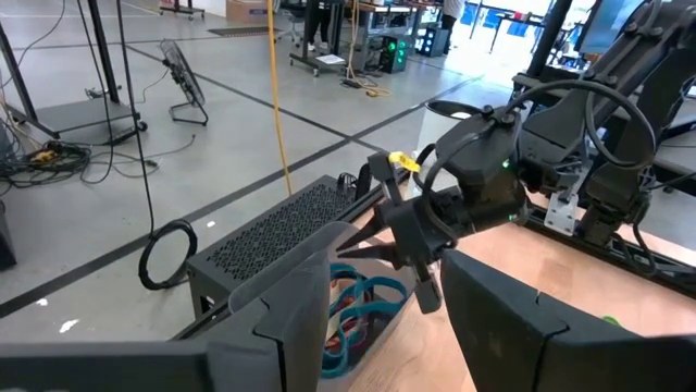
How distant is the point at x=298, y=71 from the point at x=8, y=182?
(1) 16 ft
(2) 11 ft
(2)
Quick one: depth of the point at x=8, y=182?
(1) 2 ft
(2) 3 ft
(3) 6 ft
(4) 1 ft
(3)
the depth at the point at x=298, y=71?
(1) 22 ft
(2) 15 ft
(2)
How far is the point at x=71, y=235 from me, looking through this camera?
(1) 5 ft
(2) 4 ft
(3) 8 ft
(1)
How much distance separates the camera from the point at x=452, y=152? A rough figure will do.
1 ft
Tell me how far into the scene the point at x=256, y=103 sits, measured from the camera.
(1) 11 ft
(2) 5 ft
(1)
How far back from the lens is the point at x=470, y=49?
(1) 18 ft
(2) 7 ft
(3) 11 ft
(1)
